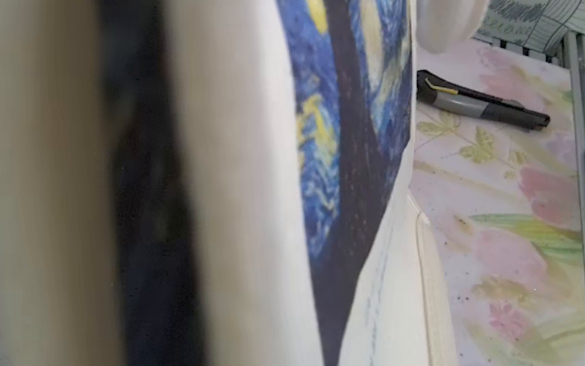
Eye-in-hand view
The depth at pixel column 536, row 320 is 40.9 cm.
The depth at pixel column 505, row 336 is 39.7 cm.
The depth at pixel column 313, row 243 is 8.5 cm.
The depth at pixel column 543, row 41 is 69.8 cm.
The depth at pixel column 463, row 318 is 40.0 cm.
The depth at pixel column 547, row 127 is 55.2 cm.
Pixel column 536, row 320 and pixel column 580, row 54 are 39.0 cm apart.
From the viewpoint of this photo, pixel column 580, row 54 is 64.8 cm away.
